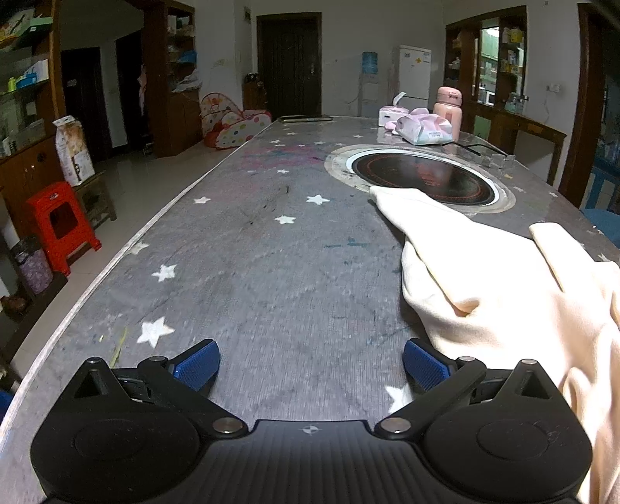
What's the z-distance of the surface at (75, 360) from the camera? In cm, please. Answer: roughly 14 cm
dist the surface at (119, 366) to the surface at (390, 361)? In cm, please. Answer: roughly 17 cm
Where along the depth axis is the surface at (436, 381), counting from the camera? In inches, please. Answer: roughly 4 in
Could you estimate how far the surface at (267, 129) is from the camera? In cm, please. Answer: roughly 55 cm
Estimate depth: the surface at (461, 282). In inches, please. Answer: roughly 7 in
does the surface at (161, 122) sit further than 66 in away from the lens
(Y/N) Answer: Y
